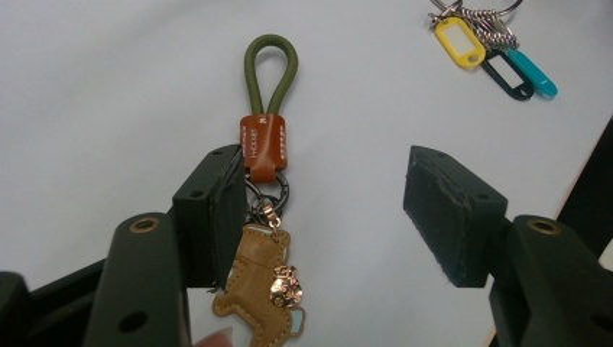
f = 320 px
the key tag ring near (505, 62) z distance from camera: 236 millimeters
